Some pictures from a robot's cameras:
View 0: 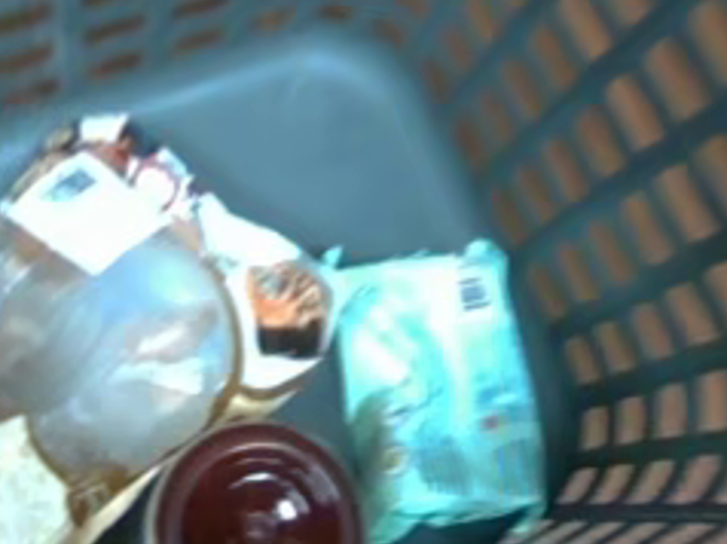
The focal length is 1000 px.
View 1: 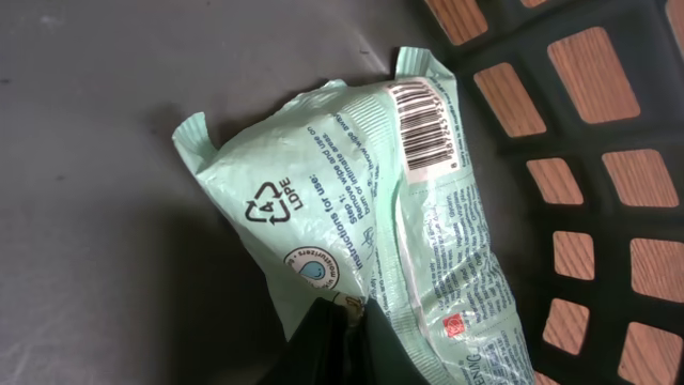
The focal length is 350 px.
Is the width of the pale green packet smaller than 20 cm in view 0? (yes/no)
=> Yes.
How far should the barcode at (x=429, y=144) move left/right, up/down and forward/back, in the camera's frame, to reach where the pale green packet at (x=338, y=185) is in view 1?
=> Left: 2.5 cm, down: 1.2 cm, back: 1.4 cm.
